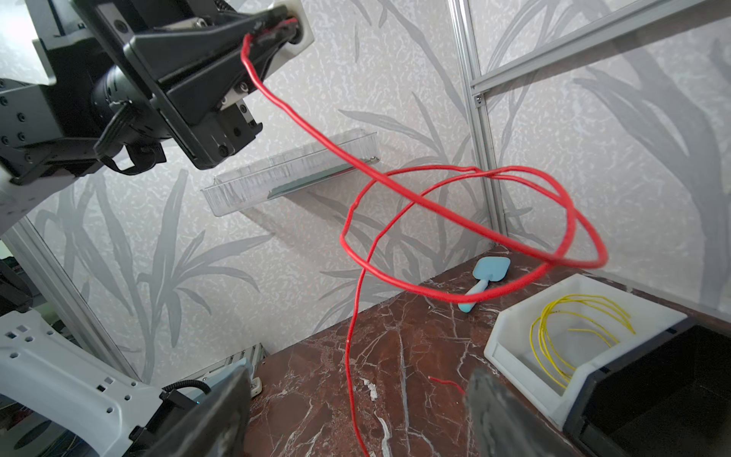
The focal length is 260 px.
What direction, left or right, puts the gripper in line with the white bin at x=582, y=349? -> right
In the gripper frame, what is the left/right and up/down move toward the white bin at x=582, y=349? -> 32.9cm to the right, then 22.2cm down
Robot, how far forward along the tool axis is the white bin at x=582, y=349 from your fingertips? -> 19.2cm
